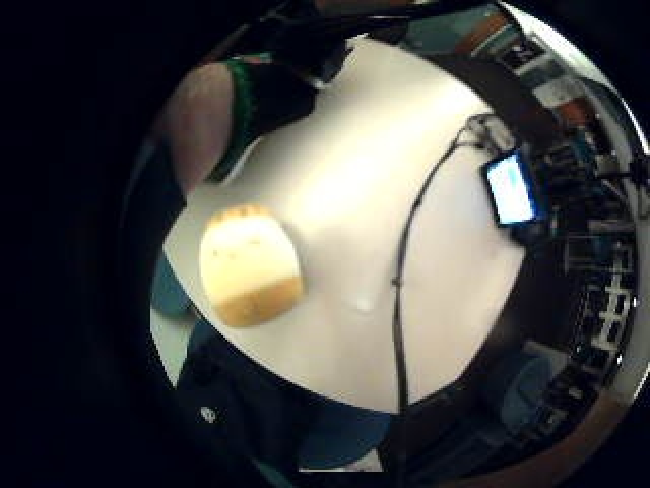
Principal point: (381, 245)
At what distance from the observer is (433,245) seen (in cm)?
24.9

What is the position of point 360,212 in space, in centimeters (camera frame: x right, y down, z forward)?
(-2.8, -4.6, 22.4)

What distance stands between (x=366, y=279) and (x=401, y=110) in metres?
0.309

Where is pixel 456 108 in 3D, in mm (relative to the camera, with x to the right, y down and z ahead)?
(181, -331, 282)

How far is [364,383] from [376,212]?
27.5cm

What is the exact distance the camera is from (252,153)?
0.600ft

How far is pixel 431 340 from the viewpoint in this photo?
24.2cm

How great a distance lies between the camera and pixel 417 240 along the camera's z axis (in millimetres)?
243

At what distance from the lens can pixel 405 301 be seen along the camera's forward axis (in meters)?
0.236

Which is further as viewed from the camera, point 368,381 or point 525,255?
point 525,255

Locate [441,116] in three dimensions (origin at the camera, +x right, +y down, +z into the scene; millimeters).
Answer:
(129, -275, 269)

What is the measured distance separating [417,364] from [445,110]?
1.694ft

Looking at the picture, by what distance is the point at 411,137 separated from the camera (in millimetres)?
248

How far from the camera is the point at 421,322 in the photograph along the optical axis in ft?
0.786

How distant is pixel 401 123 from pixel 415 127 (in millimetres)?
28

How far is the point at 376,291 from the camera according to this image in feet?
0.741

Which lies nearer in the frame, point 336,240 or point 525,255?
point 336,240

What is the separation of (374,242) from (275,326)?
191 mm

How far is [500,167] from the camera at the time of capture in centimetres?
22.7

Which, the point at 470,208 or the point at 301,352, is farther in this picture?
the point at 470,208

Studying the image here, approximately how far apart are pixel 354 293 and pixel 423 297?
104mm
